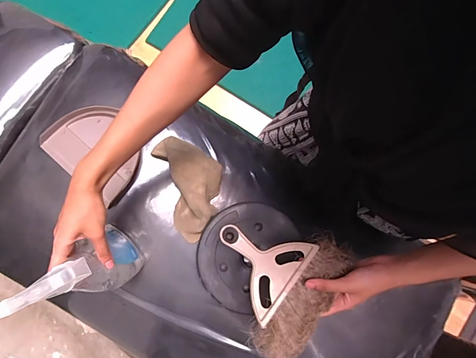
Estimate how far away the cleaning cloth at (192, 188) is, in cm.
53.7
